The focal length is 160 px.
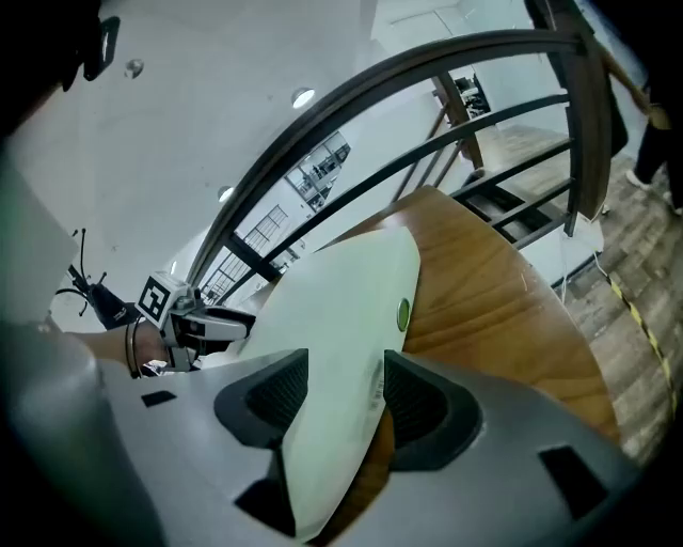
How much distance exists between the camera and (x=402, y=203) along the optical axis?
1.093 feet

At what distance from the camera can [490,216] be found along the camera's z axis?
112.2 cm

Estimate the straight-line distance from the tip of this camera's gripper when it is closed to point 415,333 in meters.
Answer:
0.089

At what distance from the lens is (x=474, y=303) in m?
0.126

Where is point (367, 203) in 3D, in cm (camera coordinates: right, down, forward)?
(28.0, -79.9, 182.5)

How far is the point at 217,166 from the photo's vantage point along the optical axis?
343.1 cm

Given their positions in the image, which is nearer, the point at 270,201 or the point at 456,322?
the point at 456,322

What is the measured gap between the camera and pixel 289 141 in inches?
12.57

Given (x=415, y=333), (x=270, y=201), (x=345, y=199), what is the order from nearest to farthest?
(x=415, y=333), (x=345, y=199), (x=270, y=201)

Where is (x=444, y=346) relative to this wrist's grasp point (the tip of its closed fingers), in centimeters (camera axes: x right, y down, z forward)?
(9.5, 1.4, 1.5)

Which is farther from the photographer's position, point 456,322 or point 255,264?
point 255,264

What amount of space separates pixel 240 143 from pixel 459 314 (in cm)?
600.3

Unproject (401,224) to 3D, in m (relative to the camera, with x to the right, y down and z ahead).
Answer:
(0.108, -0.086, 0.286)

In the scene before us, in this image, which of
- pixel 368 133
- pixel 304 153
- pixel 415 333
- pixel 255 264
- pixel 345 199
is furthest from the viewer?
pixel 368 133

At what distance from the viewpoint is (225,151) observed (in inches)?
129.75

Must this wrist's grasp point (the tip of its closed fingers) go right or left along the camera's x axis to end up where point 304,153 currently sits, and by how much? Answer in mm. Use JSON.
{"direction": "left", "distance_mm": 92}

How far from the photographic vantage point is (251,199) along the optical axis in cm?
42.3

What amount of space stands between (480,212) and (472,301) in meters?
1.715

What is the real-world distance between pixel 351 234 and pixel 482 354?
1.131ft

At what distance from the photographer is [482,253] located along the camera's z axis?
0.487ft

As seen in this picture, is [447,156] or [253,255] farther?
[447,156]

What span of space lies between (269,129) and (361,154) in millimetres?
4912

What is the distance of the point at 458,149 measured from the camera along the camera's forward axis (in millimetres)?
1307

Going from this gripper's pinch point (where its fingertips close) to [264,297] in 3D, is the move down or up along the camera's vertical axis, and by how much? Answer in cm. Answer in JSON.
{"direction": "down", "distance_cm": 4.1}

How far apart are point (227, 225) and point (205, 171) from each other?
16.450 ft

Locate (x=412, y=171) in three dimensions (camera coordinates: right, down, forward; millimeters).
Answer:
(750, -1092, 1536)

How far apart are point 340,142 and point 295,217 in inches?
146.96
